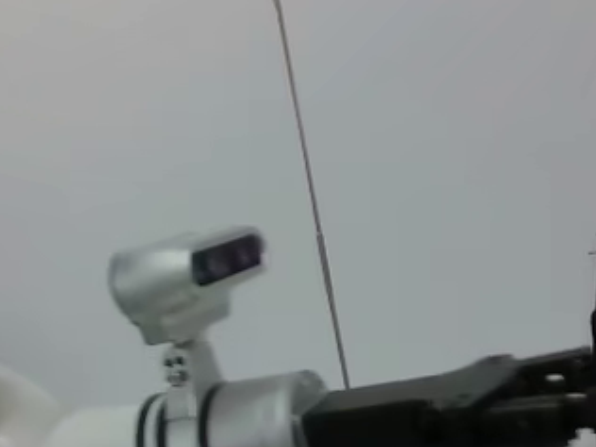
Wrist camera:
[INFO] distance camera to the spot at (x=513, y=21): 88.0 centimetres
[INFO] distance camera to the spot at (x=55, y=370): 84.3 centimetres
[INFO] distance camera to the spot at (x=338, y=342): 86.9 centimetres
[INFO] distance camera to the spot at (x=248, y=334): 85.9 centimetres
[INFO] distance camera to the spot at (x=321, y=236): 86.4 centimetres
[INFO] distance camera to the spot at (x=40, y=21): 83.4 centimetres
